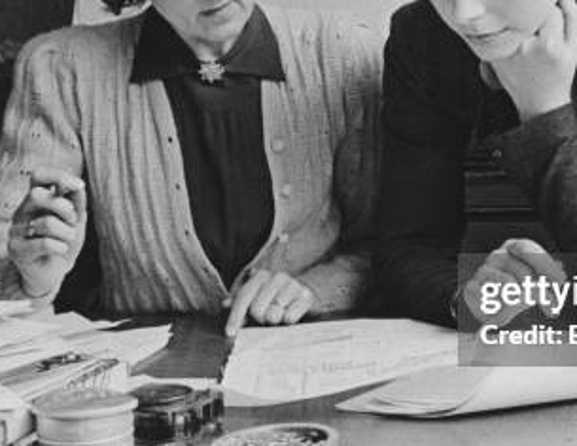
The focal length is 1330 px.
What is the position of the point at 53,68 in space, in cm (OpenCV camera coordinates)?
(-28, -19, 161)

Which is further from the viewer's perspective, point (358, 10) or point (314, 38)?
point (358, 10)

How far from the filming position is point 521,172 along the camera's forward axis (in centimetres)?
135

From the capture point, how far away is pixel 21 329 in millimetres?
1043

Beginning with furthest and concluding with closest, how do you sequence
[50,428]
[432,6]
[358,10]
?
[358,10]
[432,6]
[50,428]

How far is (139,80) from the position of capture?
159 cm

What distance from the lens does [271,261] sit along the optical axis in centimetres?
156

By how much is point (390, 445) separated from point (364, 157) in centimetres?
65

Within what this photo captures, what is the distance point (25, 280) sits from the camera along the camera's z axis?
4.69ft

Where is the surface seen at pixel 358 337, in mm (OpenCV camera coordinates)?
(67, 110, 1283)

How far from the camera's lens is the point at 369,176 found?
1.59 meters

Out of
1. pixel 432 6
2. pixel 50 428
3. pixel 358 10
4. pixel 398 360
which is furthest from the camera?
pixel 358 10

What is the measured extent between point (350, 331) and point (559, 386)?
31cm

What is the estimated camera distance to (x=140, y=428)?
101 centimetres

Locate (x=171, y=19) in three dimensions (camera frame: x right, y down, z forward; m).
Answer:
(-0.14, -0.24, 1.55)

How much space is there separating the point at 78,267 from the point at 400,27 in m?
0.52

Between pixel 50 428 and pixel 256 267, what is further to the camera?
pixel 256 267

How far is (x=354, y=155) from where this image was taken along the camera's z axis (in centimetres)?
159

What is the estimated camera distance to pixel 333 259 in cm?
157

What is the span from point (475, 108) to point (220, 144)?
12.8 inches

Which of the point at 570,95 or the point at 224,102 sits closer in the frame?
the point at 570,95

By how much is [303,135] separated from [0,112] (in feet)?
2.42

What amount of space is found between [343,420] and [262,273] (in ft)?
1.35
